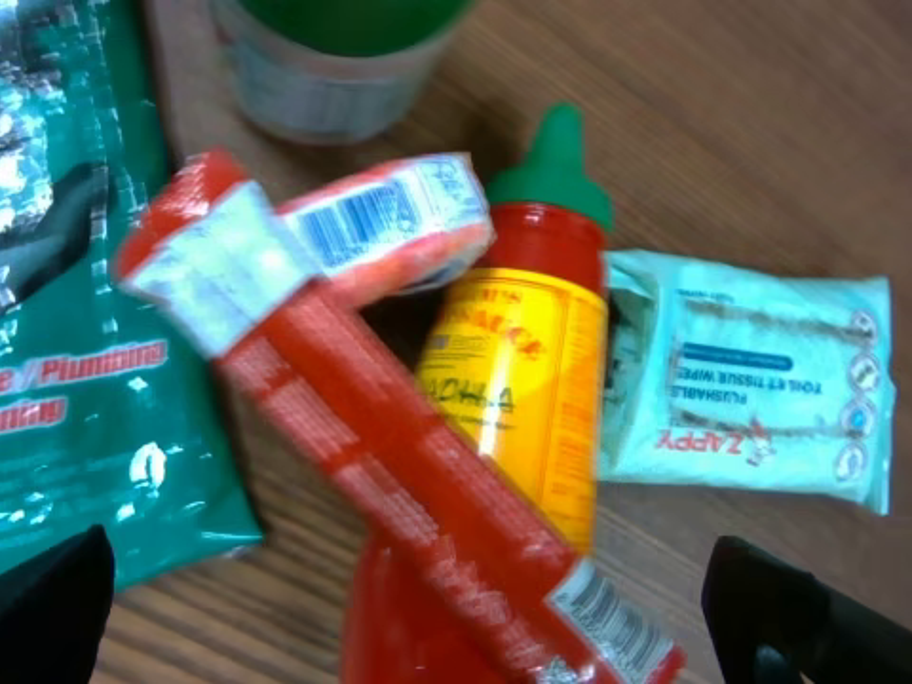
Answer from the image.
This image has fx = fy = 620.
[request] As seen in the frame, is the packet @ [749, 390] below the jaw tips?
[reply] no
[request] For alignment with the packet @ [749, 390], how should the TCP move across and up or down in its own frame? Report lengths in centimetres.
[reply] right 11.1 centimetres, down 2.7 centimetres
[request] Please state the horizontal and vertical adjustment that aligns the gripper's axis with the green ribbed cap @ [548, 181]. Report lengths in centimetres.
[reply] right 3.8 centimetres, up 4.0 centimetres
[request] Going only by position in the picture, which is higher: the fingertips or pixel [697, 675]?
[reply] the fingertips
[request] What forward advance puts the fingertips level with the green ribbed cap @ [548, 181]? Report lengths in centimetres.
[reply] about 10.3 centimetres
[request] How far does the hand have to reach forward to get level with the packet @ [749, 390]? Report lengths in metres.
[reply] about 0.104 metres
